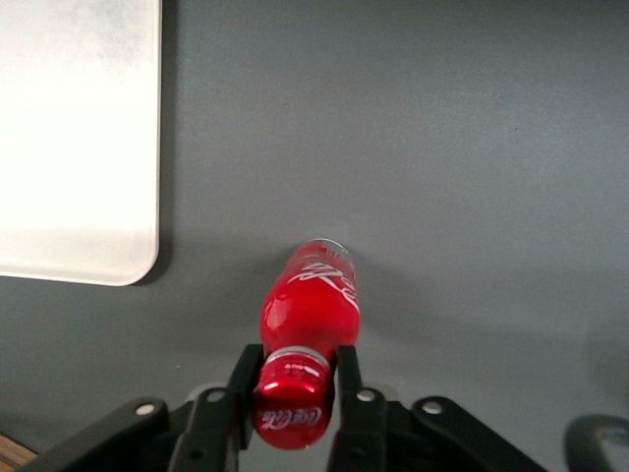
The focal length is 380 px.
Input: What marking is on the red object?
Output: White Coca-Cola script lettering
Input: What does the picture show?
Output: A black gripper has its jaws around a red bottle above a plain grey surface, with a pale, round-cornered flat object at the upper left.
Input: In this picture, how far from the camera is the bottle @ (307, 306)? In centimetres, please. Digits only.
Output: 16.9
Input: The surface at (612, 431) and the surface at (501, 45): which one is nearer to the camera?
Output: surface at (501, 45)
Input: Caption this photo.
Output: A robot gripper holds a red Coca-Cola bottle over a grey surface.
